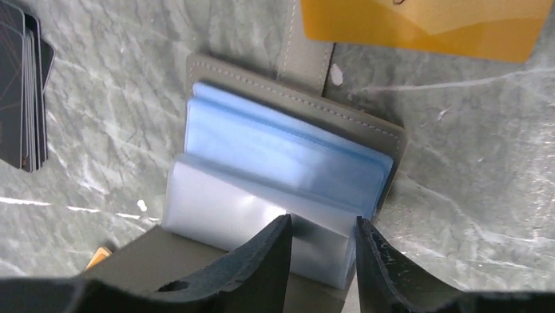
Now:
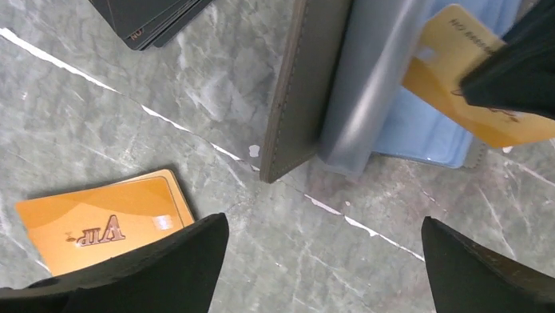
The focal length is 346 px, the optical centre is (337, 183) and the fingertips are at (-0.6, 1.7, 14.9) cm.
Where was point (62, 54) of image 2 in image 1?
[15, 194]
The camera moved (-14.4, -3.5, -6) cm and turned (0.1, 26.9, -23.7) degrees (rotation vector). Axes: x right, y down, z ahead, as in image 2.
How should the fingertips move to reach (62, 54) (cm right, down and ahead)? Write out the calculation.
In image 1: (15, 194)
Lens distortion: small
Corrected for the turn = (15, 194) rotated by (-0.1, -26.9, 23.7) degrees = (-530, -121)
Shift in x = -530 - 62 = -592 px
Pixels from centre = -530 - 337 = -867 px
Depth = (focal length × move right - pixels from centre × move ahead) / shift = (346 × (-14.4) - (-867) × (-6)) / (-592) = (-4982.4 - 5202) / (-592) = -10184.4 / (-592) = 17.2 cm
Right of the camera ≈ -13.9 cm
Down from the camera ≈ -6.5 cm
From the fingertips = (right, down, depth) - fingertips = (-13.9, -6.5, 17.2) - (-0.6, 1.7, 14.9) = (-13.3, -8.2, 2.3) cm
Between the fingers? no
